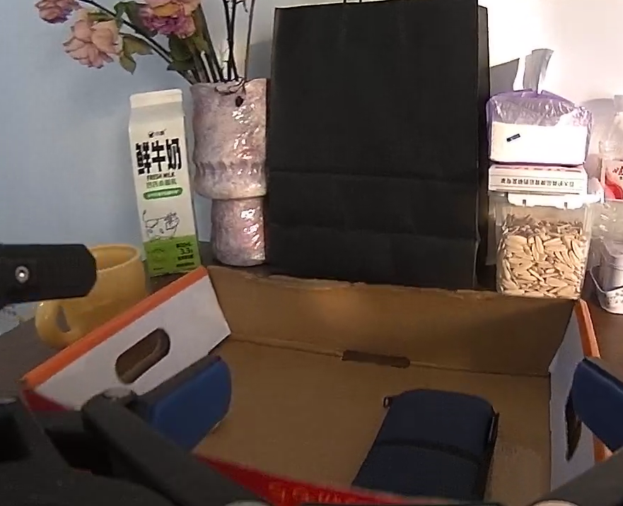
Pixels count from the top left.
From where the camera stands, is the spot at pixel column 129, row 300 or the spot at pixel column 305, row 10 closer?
the spot at pixel column 129, row 300

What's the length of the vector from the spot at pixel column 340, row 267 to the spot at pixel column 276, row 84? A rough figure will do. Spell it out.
nine inches

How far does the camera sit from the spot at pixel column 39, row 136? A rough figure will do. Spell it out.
thirty-nine inches

